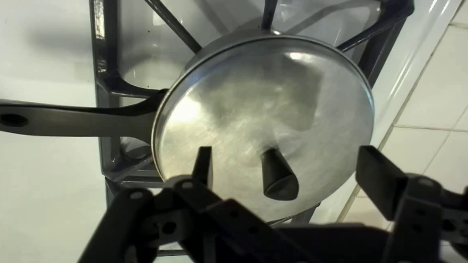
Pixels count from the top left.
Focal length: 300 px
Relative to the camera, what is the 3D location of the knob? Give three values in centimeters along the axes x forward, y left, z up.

18.3, -3.0, -3.2

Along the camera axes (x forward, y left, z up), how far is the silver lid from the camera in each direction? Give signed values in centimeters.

19.3, -1.8, 0.0

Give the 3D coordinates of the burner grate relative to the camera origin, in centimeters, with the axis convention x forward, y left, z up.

24.4, 10.0, 7.2

